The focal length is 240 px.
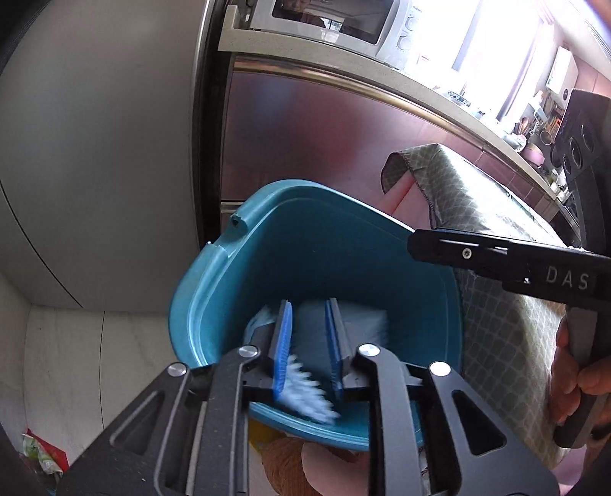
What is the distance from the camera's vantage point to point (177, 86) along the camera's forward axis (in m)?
0.222

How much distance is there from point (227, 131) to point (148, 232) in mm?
258

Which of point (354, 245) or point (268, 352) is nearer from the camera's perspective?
point (268, 352)

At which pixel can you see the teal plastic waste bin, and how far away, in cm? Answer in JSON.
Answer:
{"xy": [336, 267], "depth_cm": 26.1}

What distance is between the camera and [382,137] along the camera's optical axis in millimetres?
470

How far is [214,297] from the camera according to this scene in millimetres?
141

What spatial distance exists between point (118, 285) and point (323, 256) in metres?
0.609

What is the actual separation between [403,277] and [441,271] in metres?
0.045

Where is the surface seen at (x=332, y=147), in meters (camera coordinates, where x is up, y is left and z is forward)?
(0.212, -0.052, 0.472)

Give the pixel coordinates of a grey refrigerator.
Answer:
(96, 153)

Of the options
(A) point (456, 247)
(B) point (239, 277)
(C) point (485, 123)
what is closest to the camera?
(A) point (456, 247)

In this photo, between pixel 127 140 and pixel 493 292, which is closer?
pixel 493 292

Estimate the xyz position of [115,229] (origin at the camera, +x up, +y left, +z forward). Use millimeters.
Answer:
(35, 395, 364)

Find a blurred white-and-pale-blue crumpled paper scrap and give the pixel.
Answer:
(306,393)

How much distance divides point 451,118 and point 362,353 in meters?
0.616

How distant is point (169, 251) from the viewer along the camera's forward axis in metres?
0.460

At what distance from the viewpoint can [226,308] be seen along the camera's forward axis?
170 millimetres

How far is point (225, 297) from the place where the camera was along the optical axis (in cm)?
16.3

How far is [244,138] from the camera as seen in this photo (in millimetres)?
410

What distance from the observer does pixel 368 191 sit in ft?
1.958
